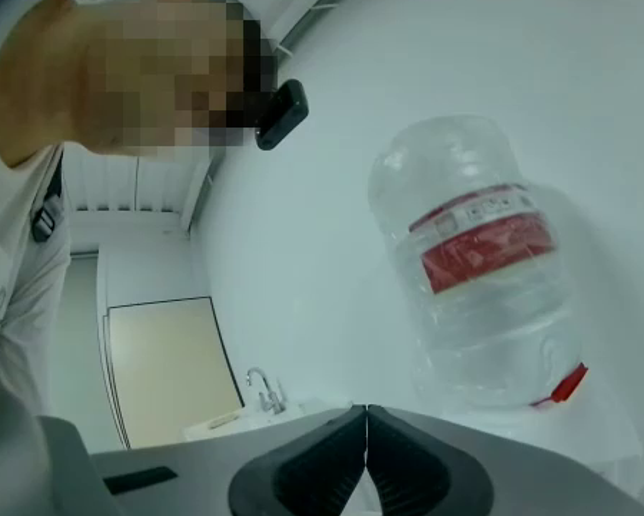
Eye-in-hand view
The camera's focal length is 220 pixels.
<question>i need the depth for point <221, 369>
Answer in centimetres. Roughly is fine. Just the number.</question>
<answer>156</answer>
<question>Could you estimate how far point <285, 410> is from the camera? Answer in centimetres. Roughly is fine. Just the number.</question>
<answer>88</answer>
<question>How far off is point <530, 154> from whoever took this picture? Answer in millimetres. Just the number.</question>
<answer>325</answer>
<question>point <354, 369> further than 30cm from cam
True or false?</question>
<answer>true</answer>
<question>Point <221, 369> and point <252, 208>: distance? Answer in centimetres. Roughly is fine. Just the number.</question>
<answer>126</answer>
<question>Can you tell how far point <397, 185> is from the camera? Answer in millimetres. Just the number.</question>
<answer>302</answer>
